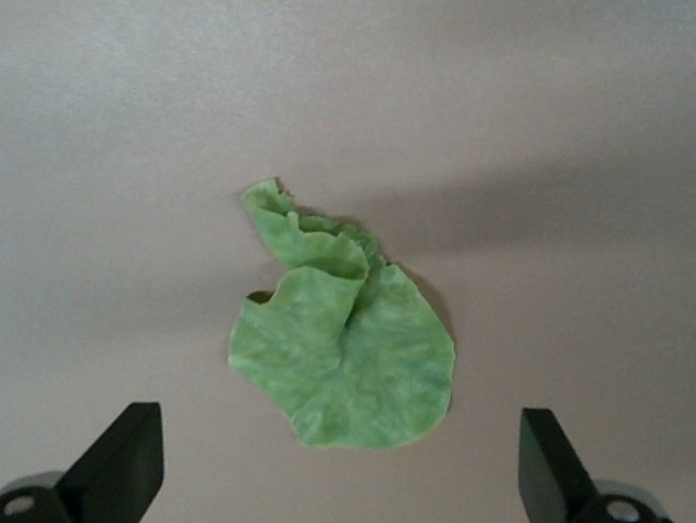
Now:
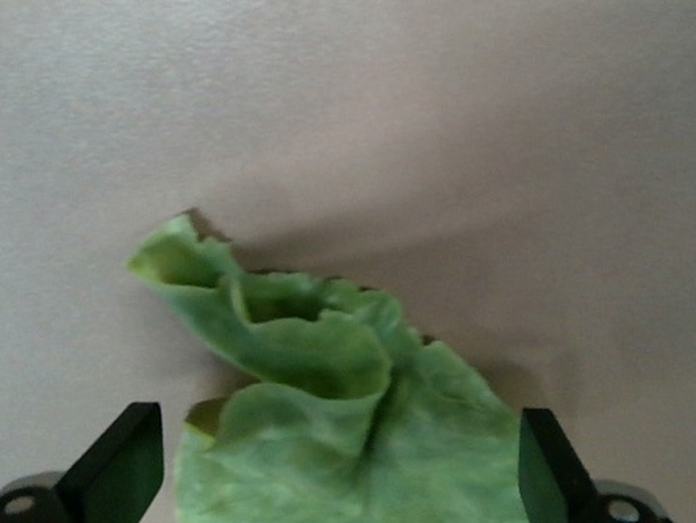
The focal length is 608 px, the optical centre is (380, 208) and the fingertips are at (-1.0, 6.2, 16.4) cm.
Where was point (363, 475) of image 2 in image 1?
[343, 341]
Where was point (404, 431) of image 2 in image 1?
[369, 315]
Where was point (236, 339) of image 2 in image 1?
[290, 245]
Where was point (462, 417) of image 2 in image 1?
[402, 308]
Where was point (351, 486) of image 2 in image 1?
[335, 346]
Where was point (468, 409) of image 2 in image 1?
[406, 303]
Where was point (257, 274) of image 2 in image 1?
[305, 216]
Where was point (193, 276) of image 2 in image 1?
[273, 209]
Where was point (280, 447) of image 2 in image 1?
[303, 308]
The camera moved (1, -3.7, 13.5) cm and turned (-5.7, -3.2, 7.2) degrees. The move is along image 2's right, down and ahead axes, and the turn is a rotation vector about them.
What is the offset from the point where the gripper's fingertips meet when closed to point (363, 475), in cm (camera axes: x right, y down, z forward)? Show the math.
Match in image 1: (343, 341)
Lens distortion: small
With the camera's turn undone = (343, 341) rotated by (5.7, 3.2, -7.2) degrees = (390, 280)
Disparity in y = 280 - 475 = -195 px
Pixels from centre = 280 - 208 = 72 px
Depth = (focal length * move down - pixels from centre * move ahead) / disparity = (608 * (-3.7) - 72 * 13.5) / (-195) = (-2249.6 - 972) / (-195) = -3221.6 / (-195) = 16.5 cm
Right of the camera = (x - centre x) * depth / focal length = (363 - 380) * 16.5 / 608 = -0.5 cm
Down from the camera = (y - centre y) * depth / focal length = (475 - 208) * 16.5 / 608 = 7.2 cm
Offset = (right, down, depth) - fingertips = (-0.5, 7.2, 16.5) - (-1.0, 6.2, 16.4) = (0.5, 1.0, 0.1) cm
Would closing now pinch that exact spot? maybe
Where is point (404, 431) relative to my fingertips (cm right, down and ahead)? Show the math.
Match in image 1: (369, 315)
Lens distortion: small
With the camera's turn undone = (369, 315) rotated by (5.7, 3.2, -7.2) degrees = (412, 252)
Disparity in y = 252 - 431 = -179 px
Pixels from centre = 252 - 208 = 44 px
Depth = (focal length * move down - pixels from centre * move ahead) / disparity = (608 * (-3.7) - 44 * 13.5) / (-179) = (-2249.6 - 594) / (-179) = -2843.6 / (-179) = 15.9 cm
Right of the camera = (x - centre x) * depth / focal length = (404 - 380) * 15.9 / 608 = 0.6 cm
Down from the camera = (y - centre y) * depth / focal length = (431 - 208) * 15.9 / 608 = 5.8 cm
Offset = (right, down, depth) - fingertips = (0.6, 5.8, 15.9) - (-1.0, 6.2, 16.4) = (1.6, -0.4, -0.5) cm
Would closing now pinch that exact spot? yes
